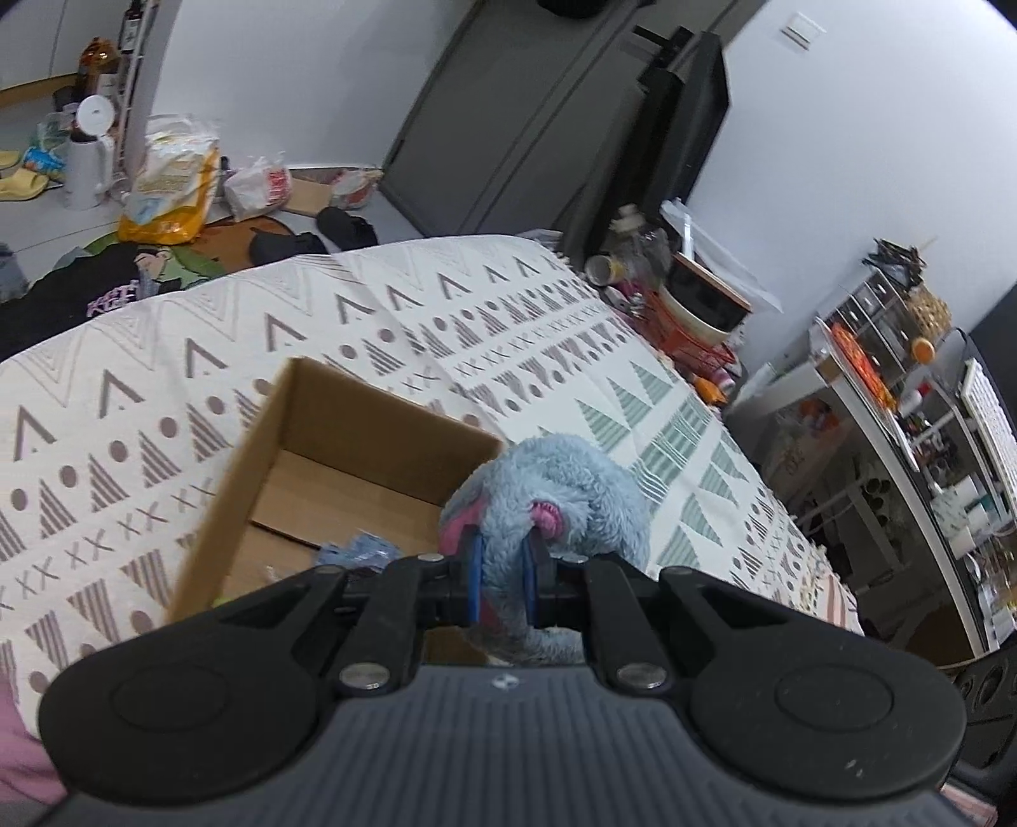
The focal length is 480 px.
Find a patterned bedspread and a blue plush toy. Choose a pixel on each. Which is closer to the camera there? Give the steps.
Patterned bedspread: pixel (191, 380), depth ≈ 31.7 cm
Blue plush toy: pixel (553, 497), depth ≈ 14.3 cm
Comparison: 14.3 < 31.7
Closer to the camera: blue plush toy
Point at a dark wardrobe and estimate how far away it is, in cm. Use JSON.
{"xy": [510, 126], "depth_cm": 122.1}
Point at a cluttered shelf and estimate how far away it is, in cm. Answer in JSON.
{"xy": [890, 395], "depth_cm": 72.4}
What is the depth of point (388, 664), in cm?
6.2
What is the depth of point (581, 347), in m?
0.62
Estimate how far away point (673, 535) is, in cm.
47.7
